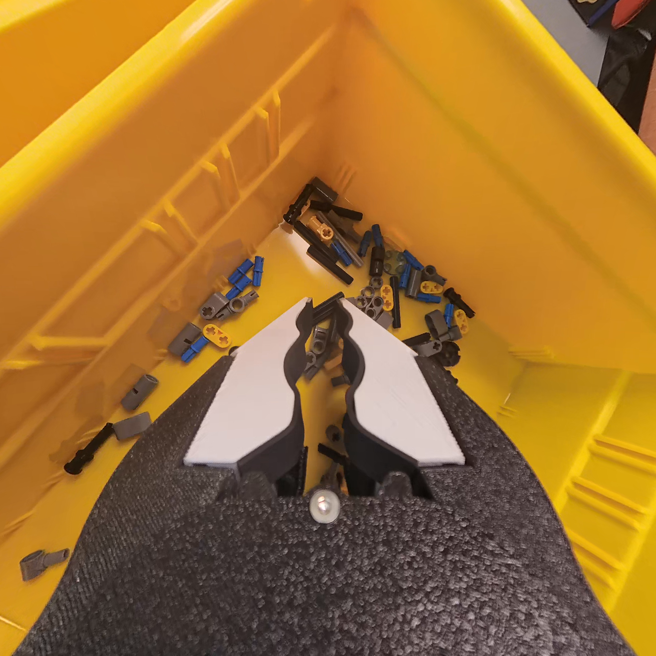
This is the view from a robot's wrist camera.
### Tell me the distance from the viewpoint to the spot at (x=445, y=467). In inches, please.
2.5

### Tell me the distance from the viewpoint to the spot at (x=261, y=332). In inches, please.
4.2

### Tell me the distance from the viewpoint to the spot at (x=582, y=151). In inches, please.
3.3

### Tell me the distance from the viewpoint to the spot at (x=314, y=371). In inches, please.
6.0

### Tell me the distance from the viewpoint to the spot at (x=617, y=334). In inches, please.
4.9

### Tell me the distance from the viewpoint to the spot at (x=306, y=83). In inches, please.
3.7

